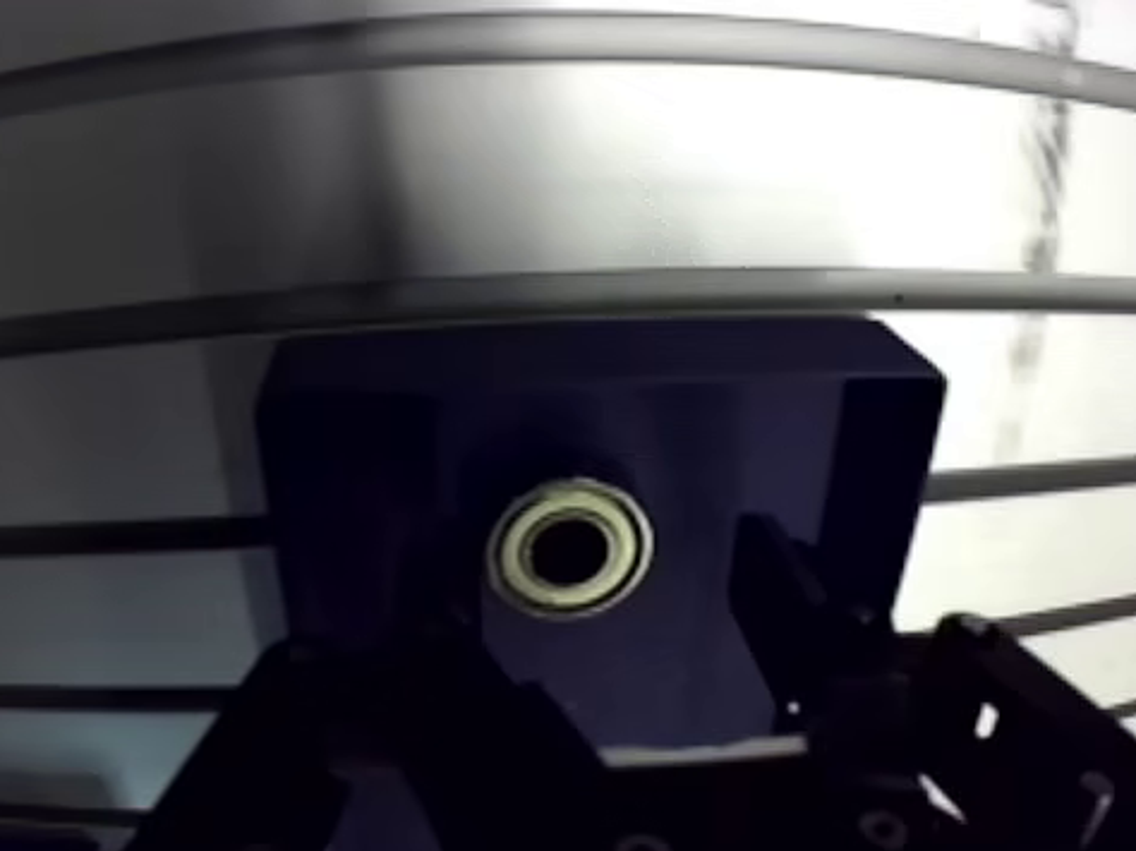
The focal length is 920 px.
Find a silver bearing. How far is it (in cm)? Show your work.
Location: (573, 535)
Opposite edges: (487, 547), (653, 547)
Apparent span = 653 − 487 = 166 px
True span ≈ 3.3 cm
Depth = focal length × true span ÷ apparent span = 920 × 3.3 ÷ 166 = 18.3 cm
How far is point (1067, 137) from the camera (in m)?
0.158
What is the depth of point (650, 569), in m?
0.198
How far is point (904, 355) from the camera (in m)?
0.161
